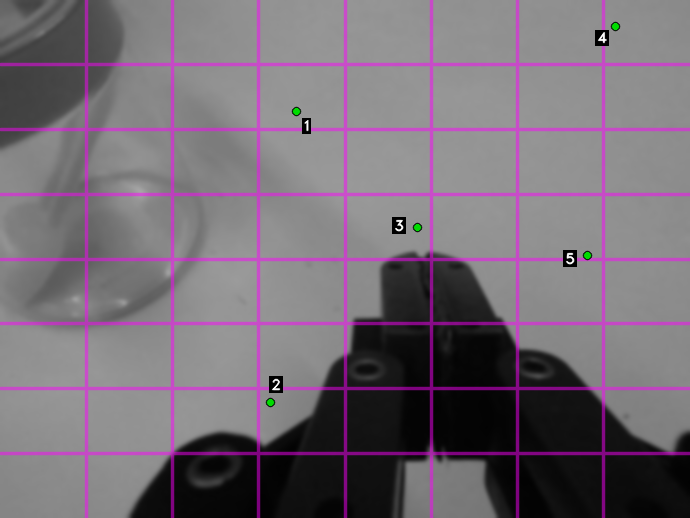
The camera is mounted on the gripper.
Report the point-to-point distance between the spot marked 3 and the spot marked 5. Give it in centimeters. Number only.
6.7
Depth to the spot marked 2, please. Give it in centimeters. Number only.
15.2
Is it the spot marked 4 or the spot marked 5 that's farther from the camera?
spot marked 4
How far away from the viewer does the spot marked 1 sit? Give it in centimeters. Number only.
23.1
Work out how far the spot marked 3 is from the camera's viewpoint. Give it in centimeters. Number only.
18.7
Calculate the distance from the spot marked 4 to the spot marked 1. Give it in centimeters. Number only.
19.5
